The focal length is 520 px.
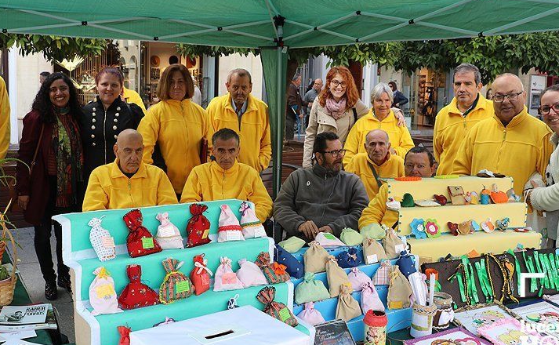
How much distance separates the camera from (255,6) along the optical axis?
4.32 m

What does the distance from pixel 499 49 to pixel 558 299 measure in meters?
8.82

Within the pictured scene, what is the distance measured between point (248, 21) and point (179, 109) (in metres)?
1.07

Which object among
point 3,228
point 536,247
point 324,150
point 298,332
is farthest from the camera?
point 324,150

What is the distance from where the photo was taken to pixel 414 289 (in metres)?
2.32

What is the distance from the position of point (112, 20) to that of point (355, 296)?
3074 mm

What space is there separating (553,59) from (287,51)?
8402 mm

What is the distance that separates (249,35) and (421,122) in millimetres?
14546

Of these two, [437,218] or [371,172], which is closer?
[437,218]

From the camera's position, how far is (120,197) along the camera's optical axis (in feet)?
10.4

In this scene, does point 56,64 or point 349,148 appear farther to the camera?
point 56,64

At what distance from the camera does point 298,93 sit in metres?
12.2

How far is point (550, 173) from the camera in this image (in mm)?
3173

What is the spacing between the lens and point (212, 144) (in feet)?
11.9

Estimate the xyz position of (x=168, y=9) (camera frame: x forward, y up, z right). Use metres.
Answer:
(4.15, 1.30, -0.88)

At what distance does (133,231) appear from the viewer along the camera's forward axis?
2.07 meters

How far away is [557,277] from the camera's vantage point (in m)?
2.78

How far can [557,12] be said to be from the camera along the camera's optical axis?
11.3 feet

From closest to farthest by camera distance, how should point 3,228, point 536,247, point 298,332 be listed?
1. point 298,332
2. point 3,228
3. point 536,247

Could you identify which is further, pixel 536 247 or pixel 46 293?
pixel 46 293

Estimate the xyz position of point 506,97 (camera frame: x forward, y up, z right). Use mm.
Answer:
(3547, 503, 1527)

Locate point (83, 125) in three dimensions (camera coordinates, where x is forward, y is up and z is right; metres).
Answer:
(3.92, 0.36, -1.48)

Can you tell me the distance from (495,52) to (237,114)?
25.3ft
